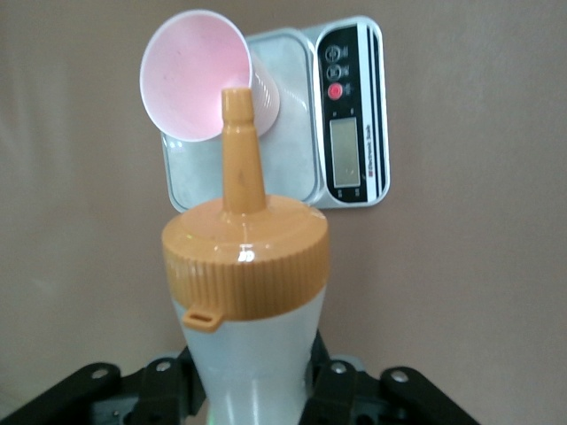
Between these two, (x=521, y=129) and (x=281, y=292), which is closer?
(x=281, y=292)

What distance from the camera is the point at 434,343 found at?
0.981ft

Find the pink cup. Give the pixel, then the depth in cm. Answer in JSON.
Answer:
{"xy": [190, 83], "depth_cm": 25.2}

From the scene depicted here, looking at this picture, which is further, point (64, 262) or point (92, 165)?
point (64, 262)

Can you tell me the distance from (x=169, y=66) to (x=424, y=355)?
310 millimetres

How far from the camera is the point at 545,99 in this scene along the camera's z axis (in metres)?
0.250

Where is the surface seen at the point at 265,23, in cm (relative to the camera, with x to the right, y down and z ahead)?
(-1.8, -17.1, 30.5)

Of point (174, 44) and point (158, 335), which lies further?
point (158, 335)

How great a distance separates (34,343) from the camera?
46.8 centimetres

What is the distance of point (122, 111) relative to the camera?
36.8 centimetres

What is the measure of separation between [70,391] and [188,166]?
0.761 feet

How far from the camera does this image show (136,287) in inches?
15.61

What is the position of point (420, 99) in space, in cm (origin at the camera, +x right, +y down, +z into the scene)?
(10.9, -9.3, 27.6)

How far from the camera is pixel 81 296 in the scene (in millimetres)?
427

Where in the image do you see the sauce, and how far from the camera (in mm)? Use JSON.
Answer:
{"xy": [244, 266], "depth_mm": 83}

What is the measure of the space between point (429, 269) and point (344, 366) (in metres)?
0.204

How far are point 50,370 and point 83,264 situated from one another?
6.99 inches

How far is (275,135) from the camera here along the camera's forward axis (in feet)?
0.922

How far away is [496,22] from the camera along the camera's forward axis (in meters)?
0.253

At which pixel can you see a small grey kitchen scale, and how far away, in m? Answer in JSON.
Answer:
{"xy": [354, 125], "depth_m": 0.276}
